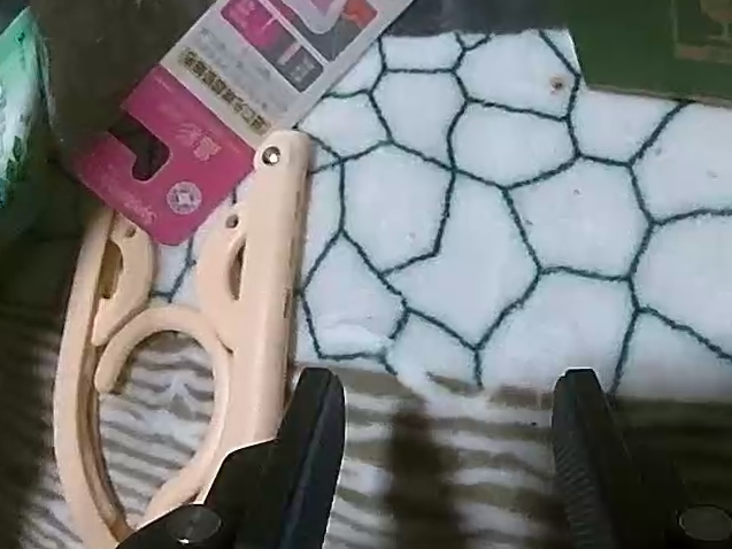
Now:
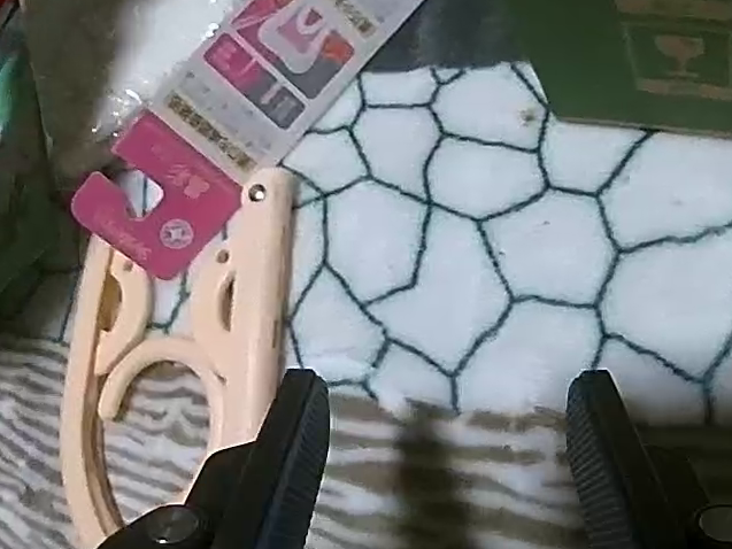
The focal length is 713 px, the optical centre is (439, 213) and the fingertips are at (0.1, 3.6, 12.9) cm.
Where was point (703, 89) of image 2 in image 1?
out of view
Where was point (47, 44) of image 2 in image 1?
[52, 5]
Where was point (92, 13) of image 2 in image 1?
out of view
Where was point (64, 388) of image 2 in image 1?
[59, 359]
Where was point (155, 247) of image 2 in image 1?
[161, 211]
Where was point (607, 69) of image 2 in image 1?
[645, 33]
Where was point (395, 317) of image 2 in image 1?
[416, 287]
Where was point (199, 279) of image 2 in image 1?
[206, 245]
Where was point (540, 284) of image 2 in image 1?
[570, 255]
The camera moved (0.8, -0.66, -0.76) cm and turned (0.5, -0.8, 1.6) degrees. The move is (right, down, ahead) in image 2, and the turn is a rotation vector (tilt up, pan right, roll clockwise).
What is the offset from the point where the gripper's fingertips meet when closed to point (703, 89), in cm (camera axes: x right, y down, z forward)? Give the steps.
In image 1: out of view, so can't triangulate
Depth ≈ 14.2 cm
Right of the camera ≈ 5.6 cm
Down from the camera ≈ -2.6 cm
From the fingertips = (right, down, depth) - fingertips = (5.6, -2.6, 14.2) - (0.1, 3.6, 12.9) = (5.5, -6.2, 1.3) cm
If I closed now, would that point be between the fingertips? no
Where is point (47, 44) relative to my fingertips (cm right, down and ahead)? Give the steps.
In image 1: (52, 5)
Lens distortion: too large to triangulate
Depth ≈ 24.9 cm
Right of the camera ≈ -15.7 cm
Down from the camera ≈ -6.8 cm
From the fingertips = (right, down, depth) - fingertips = (-15.7, -6.8, 24.9) - (0.1, 3.6, 12.9) = (-15.8, -10.4, 12.0) cm
If I closed now, would that point be between the fingertips? no
